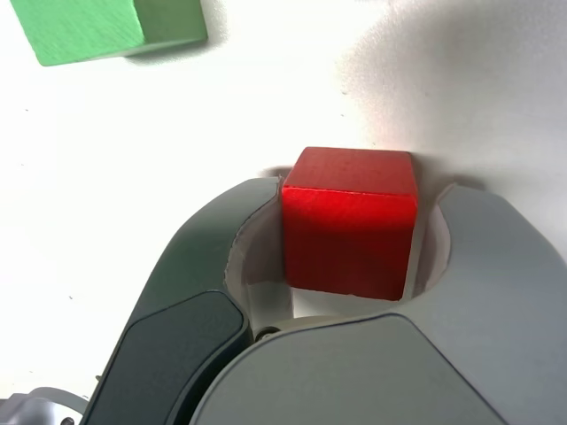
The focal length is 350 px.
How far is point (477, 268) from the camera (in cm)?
7.1
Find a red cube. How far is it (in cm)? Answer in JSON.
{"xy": [349, 199], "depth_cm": 10.1}
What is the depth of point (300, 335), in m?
0.062
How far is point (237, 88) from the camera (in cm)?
13.5
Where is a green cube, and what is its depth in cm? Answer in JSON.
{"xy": [66, 31], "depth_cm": 10.0}
